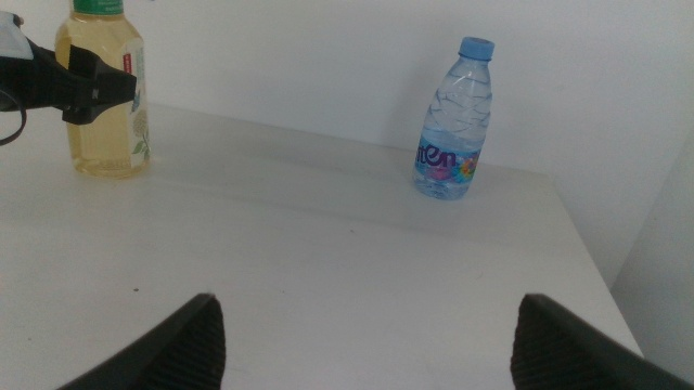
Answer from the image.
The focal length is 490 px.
How far is the yellow bottle at column 100, row 146 from my fingertips (centimetres)? A rough figure will do.
43
